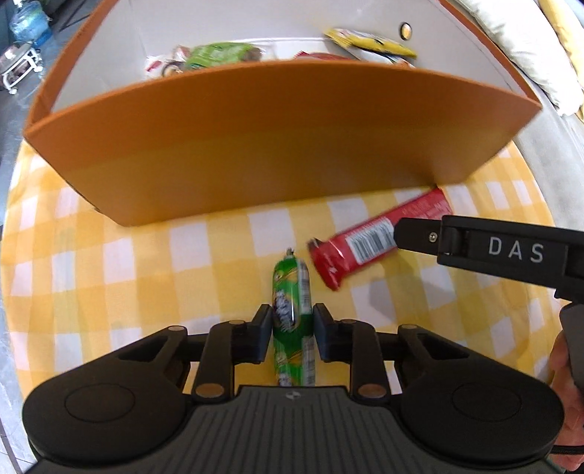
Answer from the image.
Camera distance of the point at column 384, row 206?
20.0 cm
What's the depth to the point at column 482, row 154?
16.9 cm
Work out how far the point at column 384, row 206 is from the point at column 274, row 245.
8.7 cm
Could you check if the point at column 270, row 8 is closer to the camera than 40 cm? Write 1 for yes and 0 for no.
1
